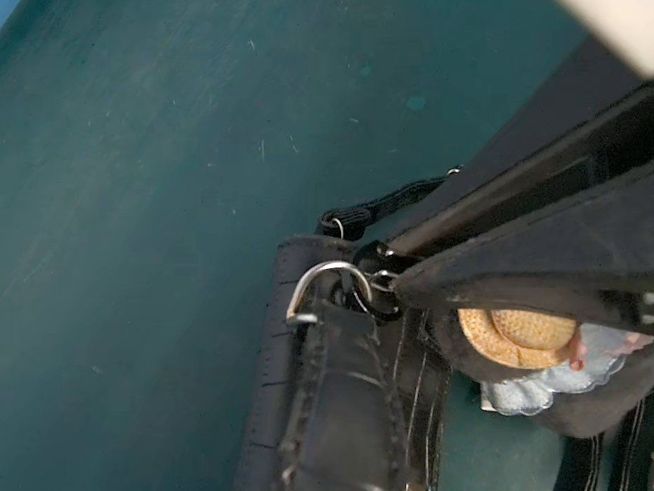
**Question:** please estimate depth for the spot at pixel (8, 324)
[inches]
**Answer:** 12.3

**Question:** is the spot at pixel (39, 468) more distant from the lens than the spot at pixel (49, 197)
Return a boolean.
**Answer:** false

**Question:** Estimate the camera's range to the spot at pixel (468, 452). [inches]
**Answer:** 9.2

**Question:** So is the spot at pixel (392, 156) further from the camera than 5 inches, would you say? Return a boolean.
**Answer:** true

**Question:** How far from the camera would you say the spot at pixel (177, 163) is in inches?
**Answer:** 13.1

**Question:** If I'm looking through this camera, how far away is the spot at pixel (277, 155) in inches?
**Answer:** 12.6

